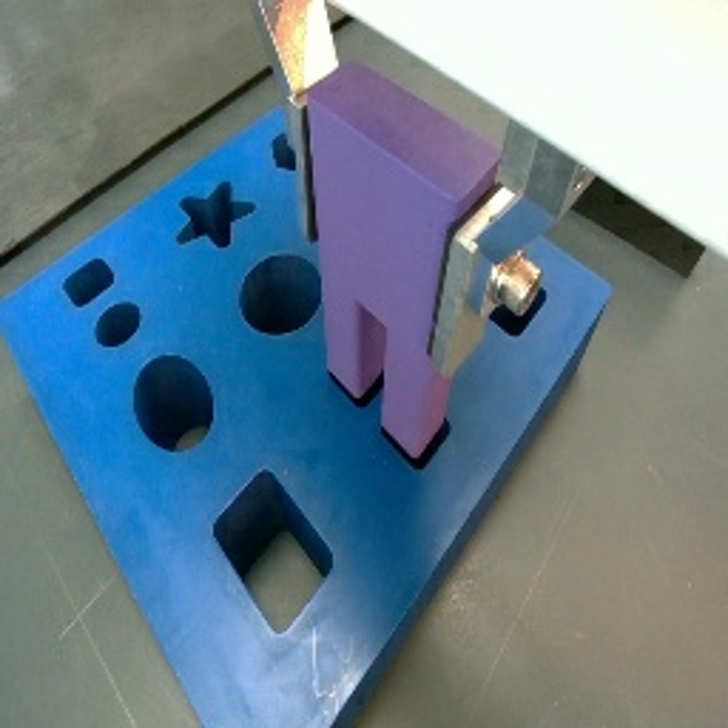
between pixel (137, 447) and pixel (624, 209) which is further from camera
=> pixel (624, 209)
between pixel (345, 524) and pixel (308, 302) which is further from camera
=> pixel (308, 302)
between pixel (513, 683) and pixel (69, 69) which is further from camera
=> pixel (69, 69)
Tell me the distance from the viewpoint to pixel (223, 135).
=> 38.4 cm
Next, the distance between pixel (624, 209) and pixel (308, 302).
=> 22.2 cm
